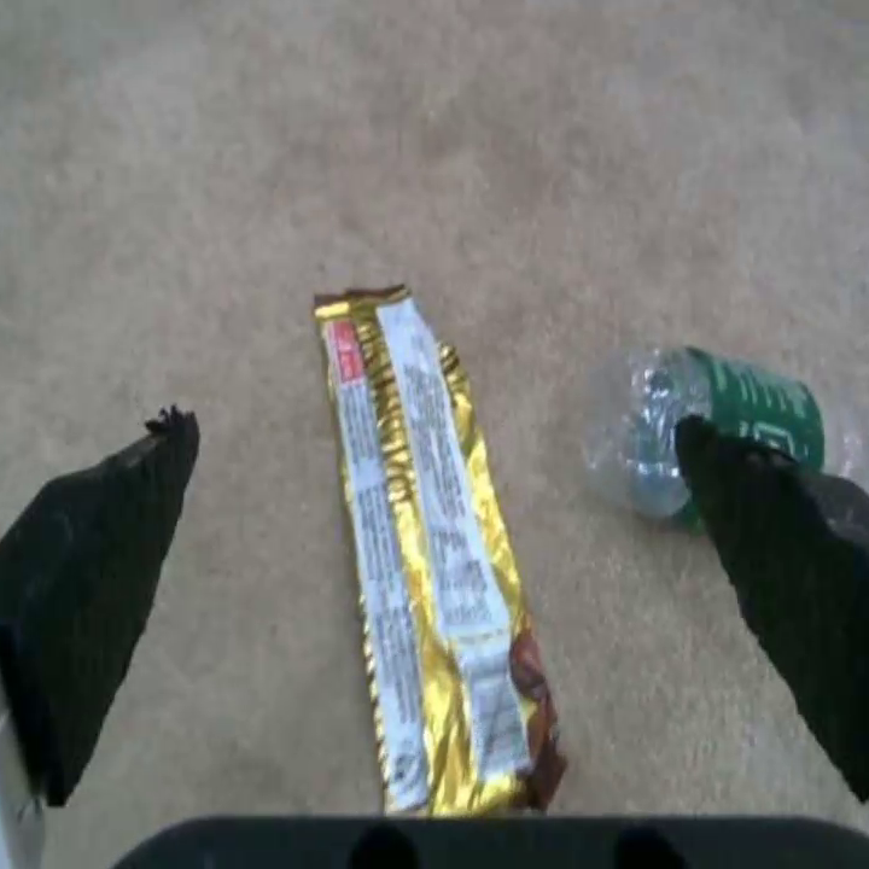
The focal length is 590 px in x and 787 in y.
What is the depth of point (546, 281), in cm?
34.7
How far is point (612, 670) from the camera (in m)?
0.24
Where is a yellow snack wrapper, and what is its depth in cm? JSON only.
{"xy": [432, 557], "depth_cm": 24.1}
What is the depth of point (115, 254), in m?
0.30
